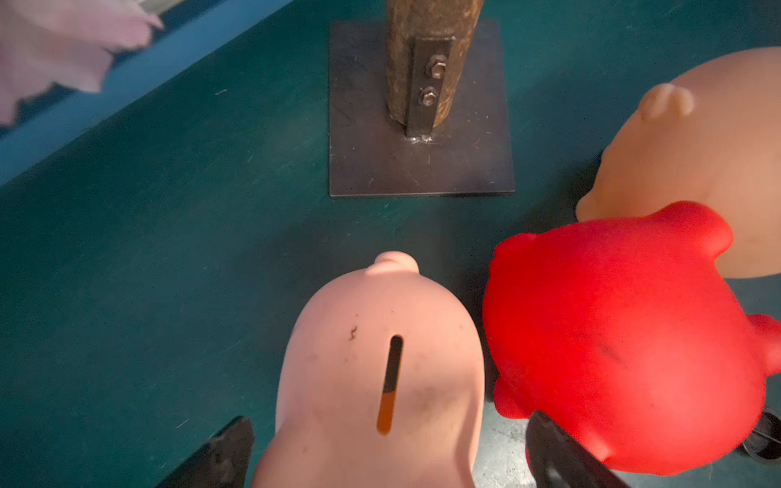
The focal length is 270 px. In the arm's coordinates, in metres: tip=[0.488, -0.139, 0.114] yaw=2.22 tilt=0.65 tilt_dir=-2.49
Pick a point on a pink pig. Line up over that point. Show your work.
Pink pig: pixel (337, 380)
Where the gripper would land: (387, 354)
Offset right in the picture ≈ -0.018 m
Offset up in the picture ≈ 0.008 m, after correcting for the viewing angle (in raw pixels, the point is below the landing spot)
Picture right, in the arm's axes = (cos(yaw), sin(yaw)) = (cos(2.22), sin(2.22)) = (-0.605, 0.797)
Picture up, in the arm's axes = (-sin(yaw), cos(yaw)) = (-0.797, -0.605)
Move = offset right × picture right + offset up × picture up = -0.018 × (-0.605, 0.797) + 0.008 × (-0.797, -0.605) = (0.005, -0.019) m
New position = tip + move = (0.488, -0.139) + (0.005, -0.019) = (0.493, -0.158) m
Distance to move = √(0.005² + (-0.019)²) = 0.01965 m
Lined up already (within 0.02 m)? 0.01965 < 0.02, so yes
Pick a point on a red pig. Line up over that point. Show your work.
Red pig: pixel (612, 338)
Where the gripper would land: (387, 354)
Offset right in the picture ≈ 0.089 m
Offset up in the picture ≈ 0.020 m
Picture right, in the arm's axes = (cos(yaw), sin(yaw)) = (cos(2.22), sin(2.22)) = (-0.605, 0.797)
Picture up, in the arm's axes = (-sin(yaw), cos(yaw)) = (-0.797, -0.605)
Move = offset right × picture right + offset up × picture up = 0.089 × (-0.605, 0.797) + 0.020 × (-0.797, -0.605) = (-0.070, 0.059) m
New position = tip + move = (0.488, -0.139) + (-0.070, 0.059) = (0.418, -0.080) m
Distance to move = √((-0.070)² + 0.059²) = 0.092 m
Lined up already (within 0.02 m)? 0.092 ≥ 0.02, so no
